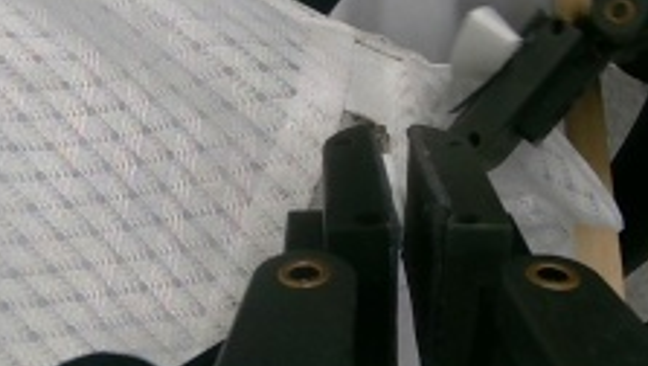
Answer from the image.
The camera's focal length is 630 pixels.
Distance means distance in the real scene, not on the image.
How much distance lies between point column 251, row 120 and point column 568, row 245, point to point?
113 mm.

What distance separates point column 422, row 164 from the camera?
96 mm.

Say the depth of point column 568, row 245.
196 mm.

